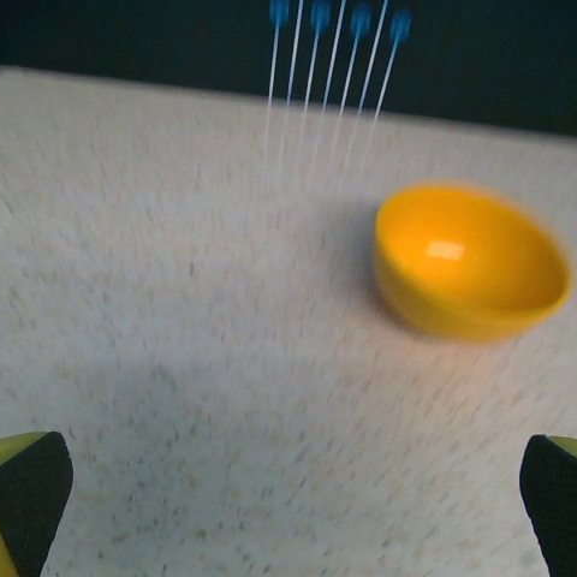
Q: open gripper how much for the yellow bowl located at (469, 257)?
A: Roughly 10.8 centimeters
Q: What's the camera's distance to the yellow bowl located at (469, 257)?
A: Roughly 30.9 centimeters
